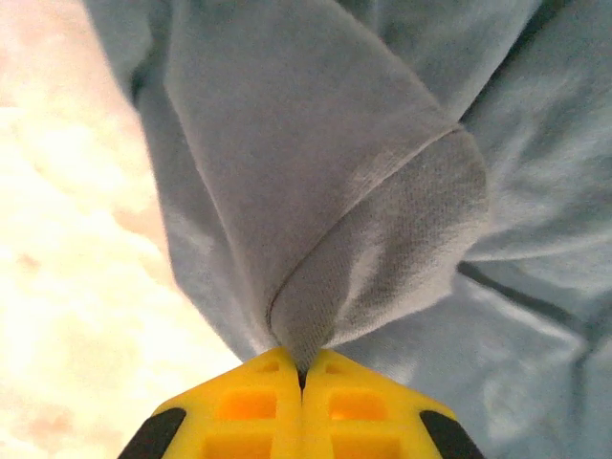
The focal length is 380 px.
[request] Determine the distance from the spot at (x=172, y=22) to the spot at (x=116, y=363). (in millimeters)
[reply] 154 mm.
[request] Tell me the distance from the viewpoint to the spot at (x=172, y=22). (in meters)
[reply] 0.145 m.
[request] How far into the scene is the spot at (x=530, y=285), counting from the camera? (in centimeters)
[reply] 16.3 cm.
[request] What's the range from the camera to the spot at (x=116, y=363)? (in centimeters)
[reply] 17.9 cm.
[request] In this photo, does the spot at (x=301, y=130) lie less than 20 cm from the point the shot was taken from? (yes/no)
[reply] Yes.
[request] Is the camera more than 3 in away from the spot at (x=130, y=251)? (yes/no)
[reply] Yes.
